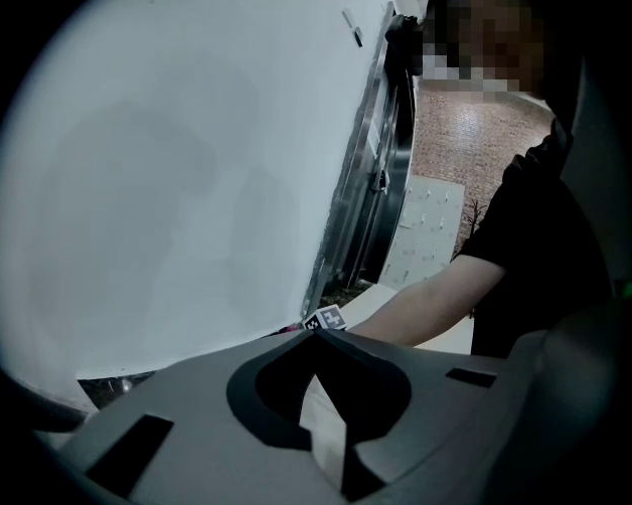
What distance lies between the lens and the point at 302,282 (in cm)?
49.5

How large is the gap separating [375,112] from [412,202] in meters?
1.422

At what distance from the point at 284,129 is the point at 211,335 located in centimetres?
45.7

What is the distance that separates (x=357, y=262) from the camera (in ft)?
5.235

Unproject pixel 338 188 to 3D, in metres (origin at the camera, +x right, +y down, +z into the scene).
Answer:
(0.076, -0.216, 0.489)

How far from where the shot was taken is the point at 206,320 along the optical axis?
0.815 feet

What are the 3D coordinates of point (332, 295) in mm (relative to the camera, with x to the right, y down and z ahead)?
(144, 373, 1301)

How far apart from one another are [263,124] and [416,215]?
2332 millimetres

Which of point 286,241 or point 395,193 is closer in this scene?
point 286,241

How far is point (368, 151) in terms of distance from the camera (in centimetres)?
107.0

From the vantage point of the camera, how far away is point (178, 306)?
0.653 ft

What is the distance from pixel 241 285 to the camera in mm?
300

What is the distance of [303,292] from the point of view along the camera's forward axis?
523mm

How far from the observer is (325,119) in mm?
341

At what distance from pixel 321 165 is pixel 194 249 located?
1.217 ft

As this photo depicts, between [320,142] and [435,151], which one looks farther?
[435,151]

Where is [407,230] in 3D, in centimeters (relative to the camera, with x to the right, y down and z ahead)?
(132.0, -31.0, 201.3)

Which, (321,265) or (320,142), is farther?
(321,265)

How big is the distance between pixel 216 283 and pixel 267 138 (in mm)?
289

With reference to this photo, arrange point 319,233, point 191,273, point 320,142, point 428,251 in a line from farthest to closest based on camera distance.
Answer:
1. point 428,251
2. point 319,233
3. point 320,142
4. point 191,273

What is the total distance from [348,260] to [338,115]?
127.3 centimetres

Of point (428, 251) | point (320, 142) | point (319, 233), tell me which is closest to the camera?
point (320, 142)

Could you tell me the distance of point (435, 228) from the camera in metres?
1.801
